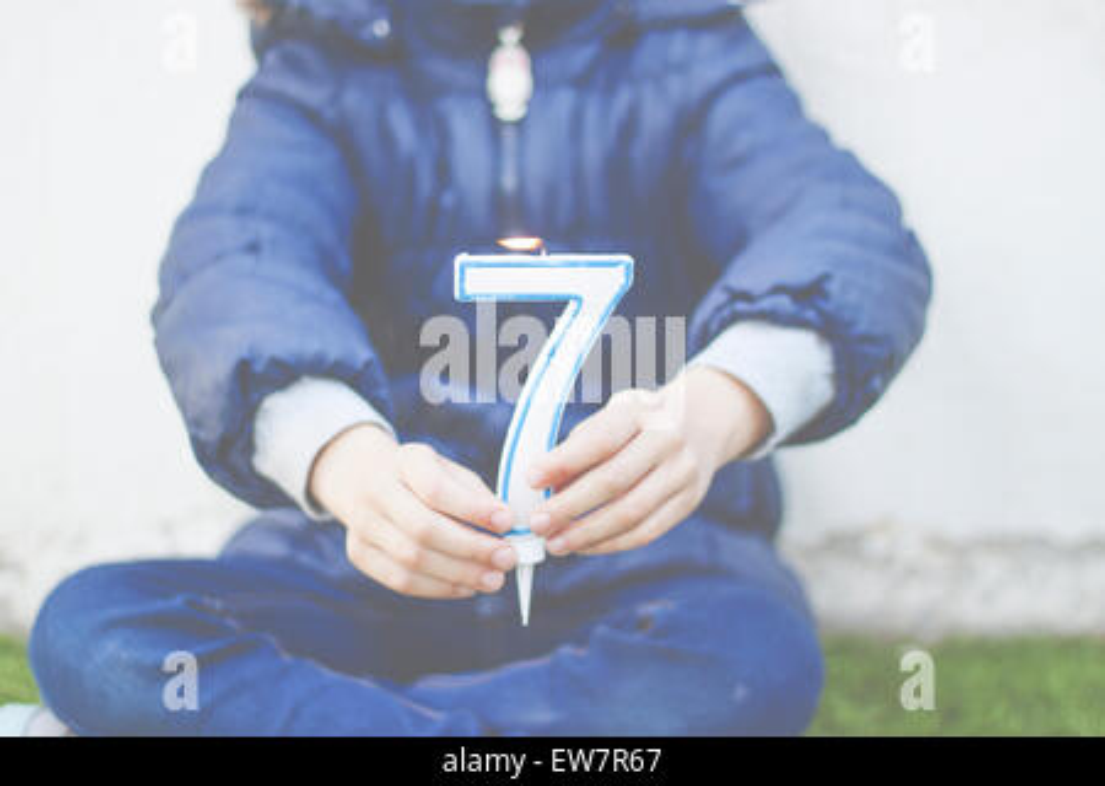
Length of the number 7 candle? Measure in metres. 0.164 meters
